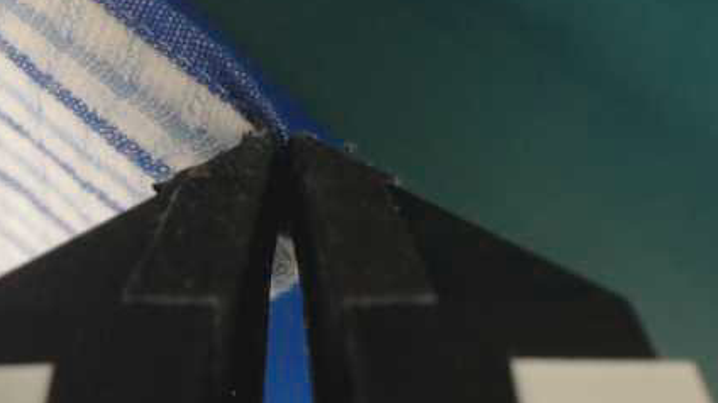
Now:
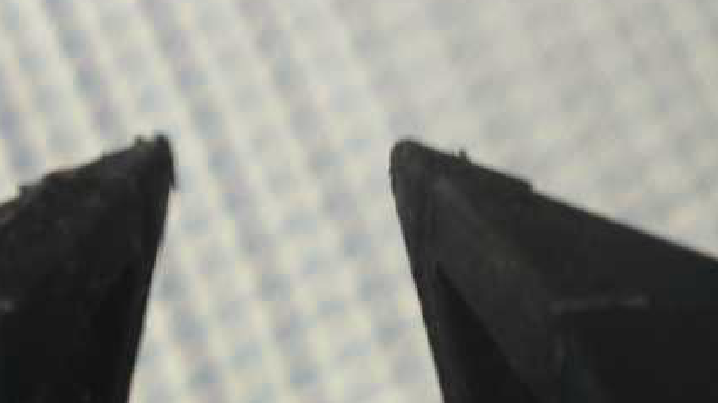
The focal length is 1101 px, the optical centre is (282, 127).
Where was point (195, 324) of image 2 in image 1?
out of view
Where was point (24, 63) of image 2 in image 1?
out of view
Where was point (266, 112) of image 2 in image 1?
out of view
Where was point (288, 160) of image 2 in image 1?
out of view
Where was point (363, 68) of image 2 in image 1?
out of view
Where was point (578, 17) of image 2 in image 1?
out of view
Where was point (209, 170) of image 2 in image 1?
out of view
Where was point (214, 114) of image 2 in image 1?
out of view
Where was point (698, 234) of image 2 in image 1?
out of view
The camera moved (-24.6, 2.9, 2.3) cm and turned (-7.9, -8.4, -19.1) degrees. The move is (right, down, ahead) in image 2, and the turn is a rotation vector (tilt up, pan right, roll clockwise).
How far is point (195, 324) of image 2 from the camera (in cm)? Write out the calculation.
Same point in image 1: out of view, so can't triangulate
Depth by eye ≈ 32.4 cm
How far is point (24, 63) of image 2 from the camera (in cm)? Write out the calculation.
Same point in image 1: out of view, so can't triangulate
Depth by eye ≈ 33.7 cm
